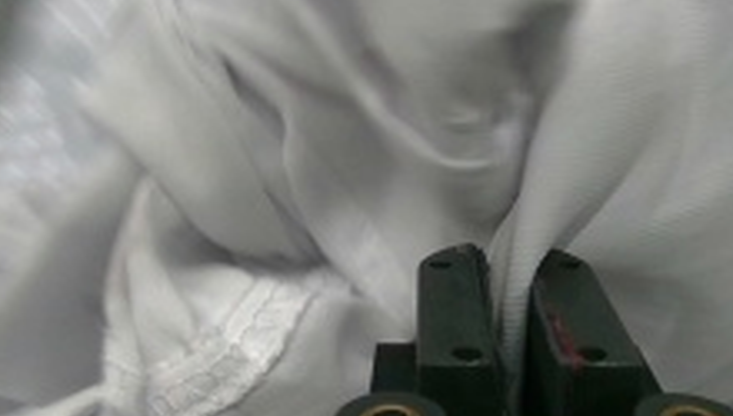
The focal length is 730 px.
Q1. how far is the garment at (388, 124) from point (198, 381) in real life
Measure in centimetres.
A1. 5.9 centimetres

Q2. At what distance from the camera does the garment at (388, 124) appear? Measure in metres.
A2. 0.128 metres

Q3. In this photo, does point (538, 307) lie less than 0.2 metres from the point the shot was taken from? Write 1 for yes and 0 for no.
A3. 1

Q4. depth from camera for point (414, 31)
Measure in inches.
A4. 4.8 inches

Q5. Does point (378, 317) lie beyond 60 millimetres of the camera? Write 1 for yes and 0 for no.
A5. 1

